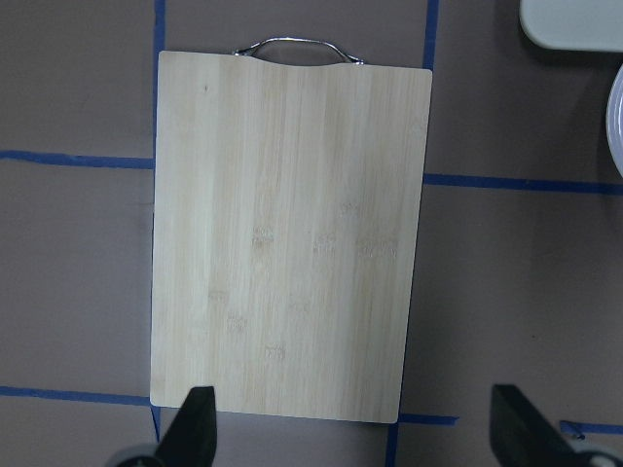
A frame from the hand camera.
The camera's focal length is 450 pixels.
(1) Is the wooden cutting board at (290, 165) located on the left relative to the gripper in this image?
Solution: Yes
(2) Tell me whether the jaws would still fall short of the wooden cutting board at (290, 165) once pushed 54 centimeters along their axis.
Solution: No
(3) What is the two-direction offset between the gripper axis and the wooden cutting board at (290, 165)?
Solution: Left 3.6 centimeters, up 9.2 centimeters
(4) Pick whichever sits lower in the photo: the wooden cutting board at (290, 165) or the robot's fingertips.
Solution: The robot's fingertips
